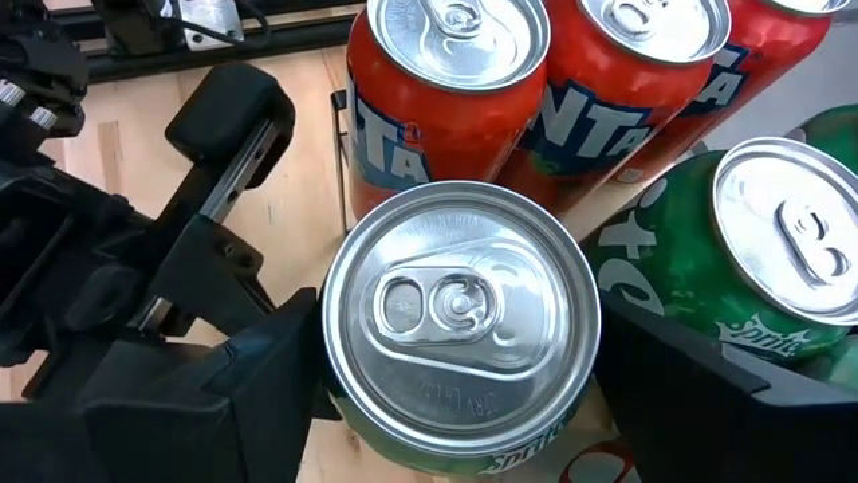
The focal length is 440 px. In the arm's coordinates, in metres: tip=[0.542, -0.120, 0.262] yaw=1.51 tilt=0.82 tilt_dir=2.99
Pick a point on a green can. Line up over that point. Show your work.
Green can: at (461, 322)
Spot straight below the gripper: (468, 312)
Gap right in the picture ≈ -0.005 m
Gap up in the picture ≈ -0.008 m
Picture right, in the arm's axes = (cos(yaw), sin(yaw)) = (cos(1.51), sin(1.51)) = (0.061, 0.998)
Picture up, in the arm's axes = (-sin(yaw), cos(yaw)) = (-0.998, 0.061)
Move = gap right · picture right + gap up · picture up = -0.005 · (0.061, 0.998) + (-0.008) · (-0.998, 0.061) = (0.008, -0.005) m
Target = tip + move = (0.542, -0.120) + (0.008, -0.005) = (0.550, -0.125) m
Length of the move = √(0.008² + (-0.005)²) = 0.009 m
Lined up before the move (within 0.02 m)? 0.009 < 0.02, so yes
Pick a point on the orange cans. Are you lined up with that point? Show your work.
Orange cans: at (449, 81)
Spot straight below the gripper: (468, 312)
Gap right in the picture ≈ -0.006 m
Gap up in the picture ≈ 0.059 m
Picture right, in the arm's axes = (cos(yaw), sin(yaw)) = (cos(1.51), sin(1.51)) = (0.061, 0.998)
Picture up, in the arm's axes = (-sin(yaw), cos(yaw)) = (-0.998, 0.061)
Move = gap right · picture right + gap up · picture up = -0.006 · (0.061, 0.998) + 0.059 · (-0.998, 0.061) = (-0.059, -0.002) m
Target = tip + move = (0.542, -0.120) + (-0.059, -0.002) = (0.483, -0.122) m
Length of the move = √((-0.059)² + (-0.002)²) = 0.059 m
Lined up (within 0.02 m)? 0.059 ≥ 0.02, so no
